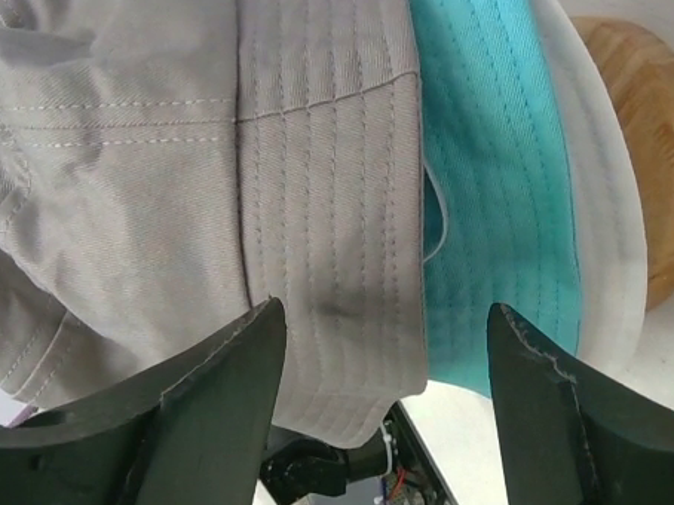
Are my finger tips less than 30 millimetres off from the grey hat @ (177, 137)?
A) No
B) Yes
A) No
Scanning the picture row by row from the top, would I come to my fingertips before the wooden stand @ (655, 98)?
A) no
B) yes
A) no
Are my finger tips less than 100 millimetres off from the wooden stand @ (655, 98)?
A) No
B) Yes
A) No
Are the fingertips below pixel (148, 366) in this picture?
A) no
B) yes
A) no
